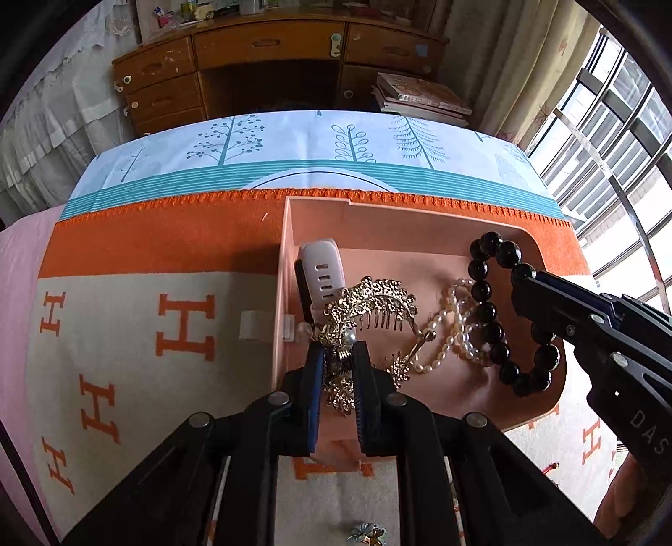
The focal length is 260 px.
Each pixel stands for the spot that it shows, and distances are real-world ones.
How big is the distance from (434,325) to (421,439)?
0.111m

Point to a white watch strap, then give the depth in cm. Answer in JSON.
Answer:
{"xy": [320, 273], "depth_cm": 12.7}

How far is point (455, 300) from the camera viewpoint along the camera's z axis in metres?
0.164

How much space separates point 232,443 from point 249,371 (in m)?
0.081

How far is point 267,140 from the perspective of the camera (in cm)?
22.9

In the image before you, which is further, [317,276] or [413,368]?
[413,368]

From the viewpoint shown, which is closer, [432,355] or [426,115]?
[432,355]

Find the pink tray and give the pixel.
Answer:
[290, 236]

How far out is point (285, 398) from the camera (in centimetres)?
7.8

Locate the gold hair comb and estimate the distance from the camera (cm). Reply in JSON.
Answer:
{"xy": [374, 302], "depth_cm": 13.3}

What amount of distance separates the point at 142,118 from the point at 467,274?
3.891ft

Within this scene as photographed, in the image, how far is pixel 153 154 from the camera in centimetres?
21.6

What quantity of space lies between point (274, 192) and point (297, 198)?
71 millimetres

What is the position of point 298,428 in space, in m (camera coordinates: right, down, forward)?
(-0.011, 0.044, 0.070)

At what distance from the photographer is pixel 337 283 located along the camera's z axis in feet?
0.417

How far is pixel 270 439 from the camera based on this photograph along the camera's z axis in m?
0.061

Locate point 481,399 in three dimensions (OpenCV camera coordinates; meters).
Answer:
(0.099, 0.077, 0.140)

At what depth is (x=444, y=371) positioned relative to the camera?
14.8 centimetres

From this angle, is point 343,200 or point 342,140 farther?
point 342,140

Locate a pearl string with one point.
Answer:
[454,322]

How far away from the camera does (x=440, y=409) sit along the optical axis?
137 mm
